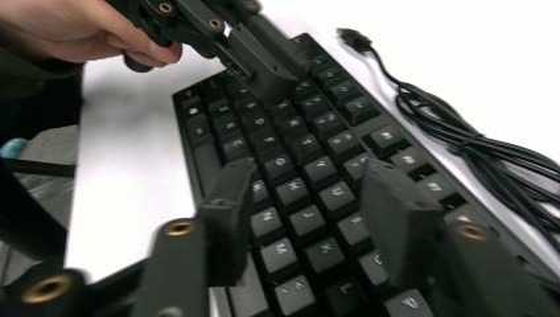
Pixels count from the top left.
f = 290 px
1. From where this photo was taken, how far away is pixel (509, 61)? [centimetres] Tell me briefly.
Pixel (509, 61) has a depth from the camera of 20.0 cm.
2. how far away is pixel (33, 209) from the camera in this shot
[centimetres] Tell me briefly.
In camera coordinates, pixel (33, 209) has a depth of 36.1 cm.
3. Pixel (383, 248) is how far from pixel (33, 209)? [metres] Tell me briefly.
The Euclidean distance from pixel (33, 209) to pixel (383, 248) measures 0.442 m.
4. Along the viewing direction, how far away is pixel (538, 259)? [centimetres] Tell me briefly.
Pixel (538, 259) has a depth from the camera of 9.2 cm.
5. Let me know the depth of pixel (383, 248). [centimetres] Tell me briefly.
From the lens, pixel (383, 248) is about 8.2 cm away.
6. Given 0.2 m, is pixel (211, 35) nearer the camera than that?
Yes.
